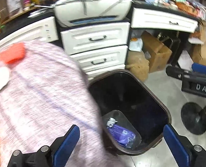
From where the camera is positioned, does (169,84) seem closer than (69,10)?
No

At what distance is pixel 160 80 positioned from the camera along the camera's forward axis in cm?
111.4

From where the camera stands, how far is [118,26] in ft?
2.15

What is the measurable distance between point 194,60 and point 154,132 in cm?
152.7

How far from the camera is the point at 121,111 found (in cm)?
63.4

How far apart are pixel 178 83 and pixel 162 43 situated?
1.686ft

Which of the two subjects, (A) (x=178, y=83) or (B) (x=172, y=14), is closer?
(B) (x=172, y=14)

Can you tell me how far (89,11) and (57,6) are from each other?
0.17m

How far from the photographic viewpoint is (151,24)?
70.9cm

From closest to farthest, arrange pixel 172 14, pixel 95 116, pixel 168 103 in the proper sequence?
pixel 95 116 < pixel 172 14 < pixel 168 103

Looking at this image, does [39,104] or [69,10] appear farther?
[69,10]

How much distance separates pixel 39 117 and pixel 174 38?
132.6cm

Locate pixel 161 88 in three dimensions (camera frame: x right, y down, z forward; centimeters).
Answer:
(58.4, 4.6, 104.3)

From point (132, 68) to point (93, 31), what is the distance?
504 mm

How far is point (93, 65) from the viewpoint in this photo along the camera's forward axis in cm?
82.3

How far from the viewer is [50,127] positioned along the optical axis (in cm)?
14.2

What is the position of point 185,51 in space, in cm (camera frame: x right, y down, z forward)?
(120.9, -52.7, 136.1)

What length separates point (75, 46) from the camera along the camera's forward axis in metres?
0.68

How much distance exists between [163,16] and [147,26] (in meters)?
0.17

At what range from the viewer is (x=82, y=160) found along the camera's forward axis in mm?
114

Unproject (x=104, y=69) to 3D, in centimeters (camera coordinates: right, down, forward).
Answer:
(0.7, -10.6, 88.6)

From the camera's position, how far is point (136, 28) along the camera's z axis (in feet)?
2.32

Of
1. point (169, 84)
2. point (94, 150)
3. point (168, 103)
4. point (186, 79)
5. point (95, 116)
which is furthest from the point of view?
point (169, 84)
